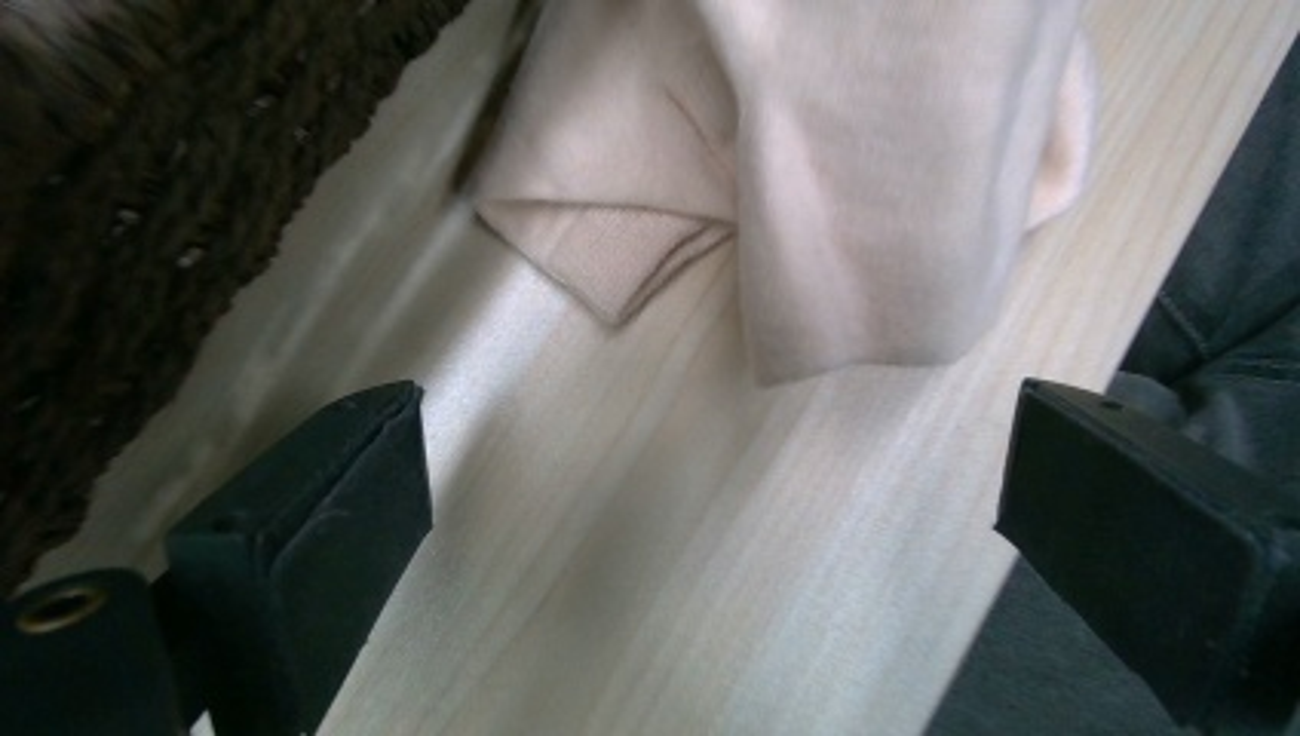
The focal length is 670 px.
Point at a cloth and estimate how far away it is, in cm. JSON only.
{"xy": [850, 133], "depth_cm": 9.2}
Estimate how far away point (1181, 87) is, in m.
0.16
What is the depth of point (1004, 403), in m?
0.14
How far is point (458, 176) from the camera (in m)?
0.13
